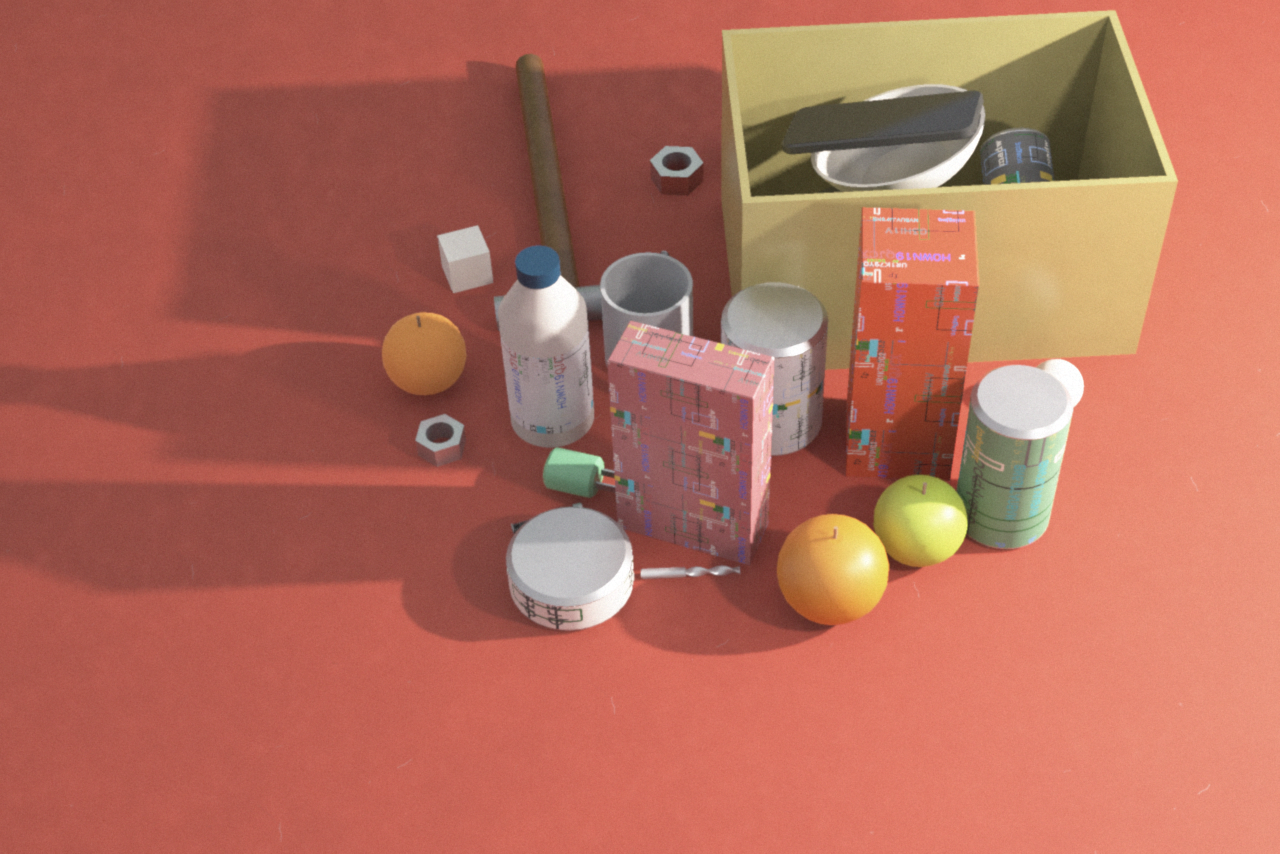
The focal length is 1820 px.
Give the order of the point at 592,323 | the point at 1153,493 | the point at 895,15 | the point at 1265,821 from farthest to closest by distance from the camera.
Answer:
the point at 895,15
the point at 592,323
the point at 1153,493
the point at 1265,821

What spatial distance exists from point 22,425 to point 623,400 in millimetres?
490

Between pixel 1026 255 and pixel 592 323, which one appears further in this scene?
pixel 592 323

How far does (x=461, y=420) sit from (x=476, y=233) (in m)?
0.17

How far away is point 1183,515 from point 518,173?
619mm

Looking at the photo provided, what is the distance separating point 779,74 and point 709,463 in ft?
1.23

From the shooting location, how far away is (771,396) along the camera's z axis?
1180 millimetres

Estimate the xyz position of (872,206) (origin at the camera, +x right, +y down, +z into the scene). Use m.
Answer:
(0.161, -0.152, 1.261)

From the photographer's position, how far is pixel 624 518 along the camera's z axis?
1273mm

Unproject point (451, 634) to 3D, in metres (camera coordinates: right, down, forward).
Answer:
(-0.127, 0.140, 1.227)

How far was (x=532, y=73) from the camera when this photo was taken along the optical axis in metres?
1.60

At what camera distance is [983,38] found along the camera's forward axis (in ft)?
4.58

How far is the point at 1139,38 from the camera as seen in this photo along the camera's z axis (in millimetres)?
1645

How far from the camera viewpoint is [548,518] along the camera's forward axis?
4.090 ft

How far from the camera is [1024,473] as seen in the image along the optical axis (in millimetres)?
1196

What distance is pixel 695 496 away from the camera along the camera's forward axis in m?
1.23

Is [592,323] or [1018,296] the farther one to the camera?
[592,323]
